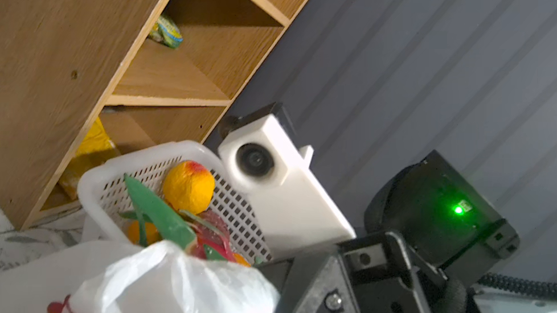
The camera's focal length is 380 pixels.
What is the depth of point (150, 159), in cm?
46.4
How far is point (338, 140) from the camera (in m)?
0.626
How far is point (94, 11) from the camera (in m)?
0.346
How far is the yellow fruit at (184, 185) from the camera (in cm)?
49.2
